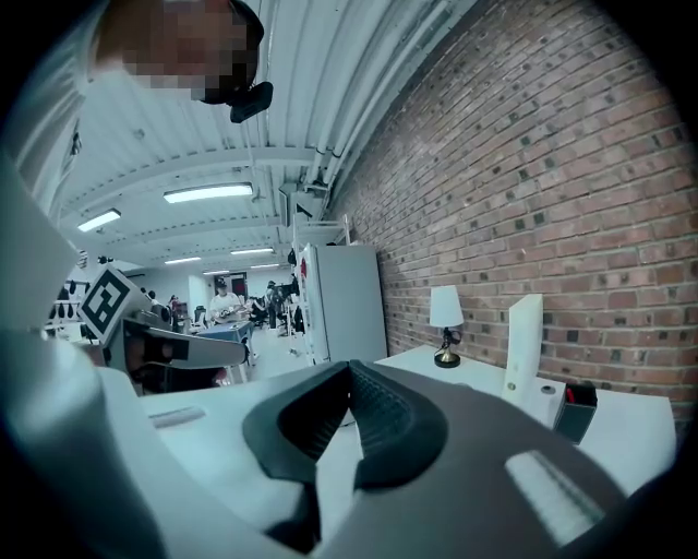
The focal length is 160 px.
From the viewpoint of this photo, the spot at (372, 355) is 1.28 m away.
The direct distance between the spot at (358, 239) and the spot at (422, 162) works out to 1.09 m.
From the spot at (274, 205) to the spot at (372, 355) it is 3.20 m.
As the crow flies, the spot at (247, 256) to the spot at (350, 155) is 3.79 m.
